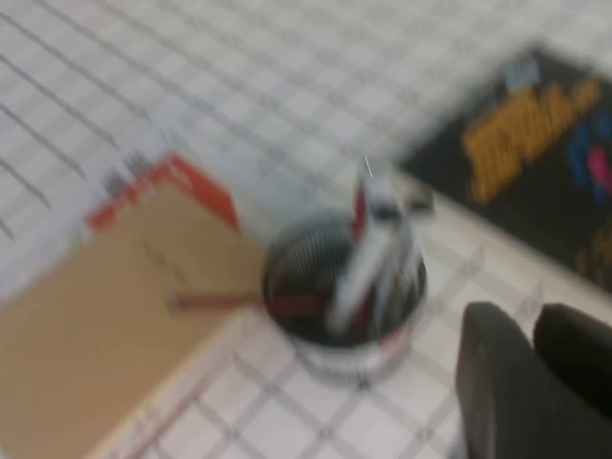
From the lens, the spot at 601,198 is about 42.7 cm away.
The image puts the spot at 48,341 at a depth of 40.1 cm.
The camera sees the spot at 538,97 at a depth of 49.4 cm.
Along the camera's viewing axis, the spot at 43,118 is 56.1 cm out.
